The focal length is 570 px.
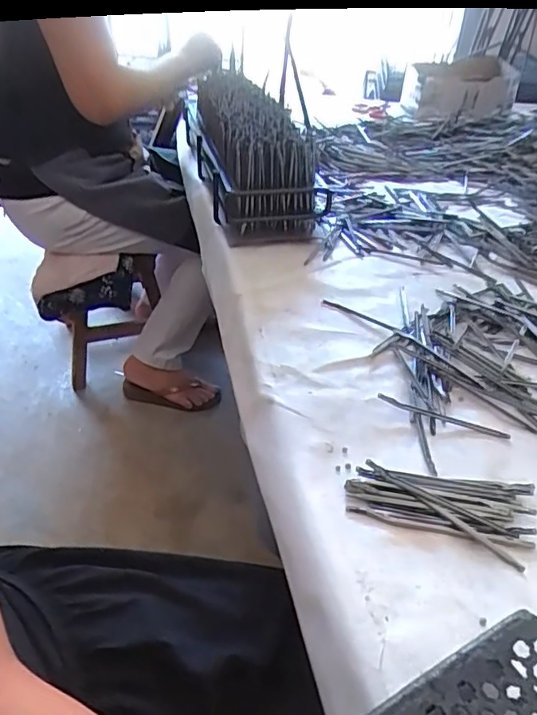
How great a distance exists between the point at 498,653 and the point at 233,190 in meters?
0.640

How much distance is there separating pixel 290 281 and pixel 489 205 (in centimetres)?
46.7

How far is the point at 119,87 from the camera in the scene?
0.843m

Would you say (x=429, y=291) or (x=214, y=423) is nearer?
(x=429, y=291)

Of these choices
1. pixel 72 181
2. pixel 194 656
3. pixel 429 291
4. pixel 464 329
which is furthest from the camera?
pixel 72 181

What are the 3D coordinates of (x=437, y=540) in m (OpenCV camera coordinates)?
(0.125, 0.135, 0.421)

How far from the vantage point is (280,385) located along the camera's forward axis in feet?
1.868

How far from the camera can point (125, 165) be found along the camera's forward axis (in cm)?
105.2

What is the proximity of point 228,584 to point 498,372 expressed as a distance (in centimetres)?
34.0

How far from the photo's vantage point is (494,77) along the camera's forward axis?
126.9cm

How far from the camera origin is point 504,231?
0.848 meters

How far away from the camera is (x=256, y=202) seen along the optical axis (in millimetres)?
774

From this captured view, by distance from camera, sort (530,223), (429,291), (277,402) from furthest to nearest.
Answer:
(530,223), (429,291), (277,402)

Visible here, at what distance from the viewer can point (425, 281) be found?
0.741 metres

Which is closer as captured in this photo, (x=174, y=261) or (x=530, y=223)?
(x=530, y=223)

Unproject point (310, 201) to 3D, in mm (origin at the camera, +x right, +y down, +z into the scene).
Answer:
(59, -218, 796)

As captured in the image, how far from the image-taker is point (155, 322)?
4.030 feet

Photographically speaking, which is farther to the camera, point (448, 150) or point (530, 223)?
point (448, 150)

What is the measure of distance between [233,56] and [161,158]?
1.717ft

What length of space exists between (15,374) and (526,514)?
1192 millimetres

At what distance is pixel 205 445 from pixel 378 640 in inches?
33.83

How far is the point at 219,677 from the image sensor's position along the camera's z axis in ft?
1.332

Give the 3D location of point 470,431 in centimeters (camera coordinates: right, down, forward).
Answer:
(18.5, 6.8, 52.1)
